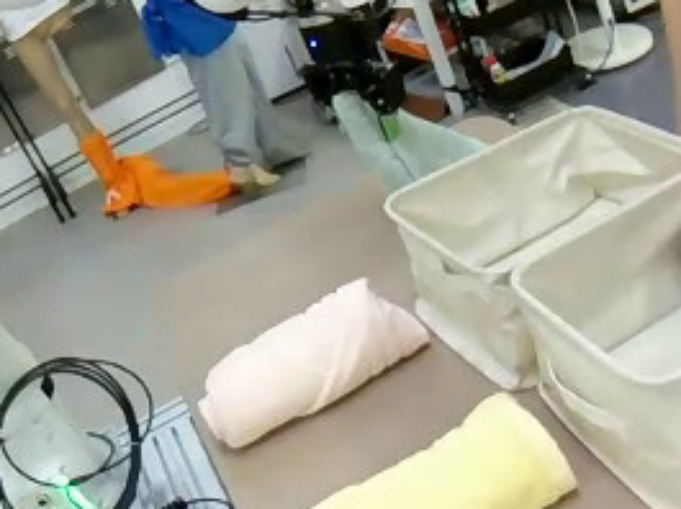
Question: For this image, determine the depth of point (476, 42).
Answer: about 353.1 cm

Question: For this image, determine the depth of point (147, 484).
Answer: about 116.4 cm

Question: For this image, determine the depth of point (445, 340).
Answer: about 96.1 cm

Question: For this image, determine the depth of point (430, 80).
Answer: about 410.3 cm

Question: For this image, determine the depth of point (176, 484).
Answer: about 114.3 cm

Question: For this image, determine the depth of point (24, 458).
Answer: about 106.7 cm

